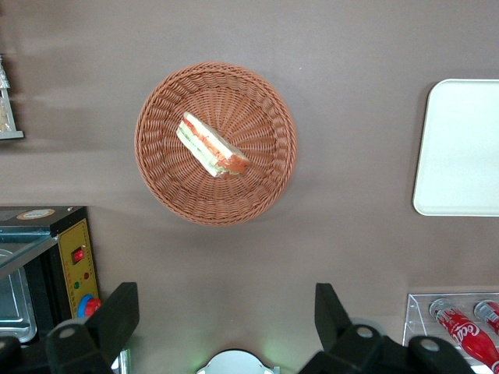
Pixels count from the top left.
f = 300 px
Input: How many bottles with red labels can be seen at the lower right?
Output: Two
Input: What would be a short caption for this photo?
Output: Sandwich in a round wicker basket
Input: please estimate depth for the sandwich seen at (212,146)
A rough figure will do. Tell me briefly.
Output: Approximately 49 cm.
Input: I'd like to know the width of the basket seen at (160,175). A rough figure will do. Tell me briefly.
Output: About 29 cm across.
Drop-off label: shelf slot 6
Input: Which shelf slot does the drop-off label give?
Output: The label gives shelf slot 6.
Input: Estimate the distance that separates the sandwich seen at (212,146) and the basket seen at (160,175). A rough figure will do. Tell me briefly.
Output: ~15 cm
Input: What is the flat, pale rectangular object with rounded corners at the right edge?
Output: A white tray
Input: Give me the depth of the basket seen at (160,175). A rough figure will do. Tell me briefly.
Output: The basket seen at (160,175) sits about 58 cm away.
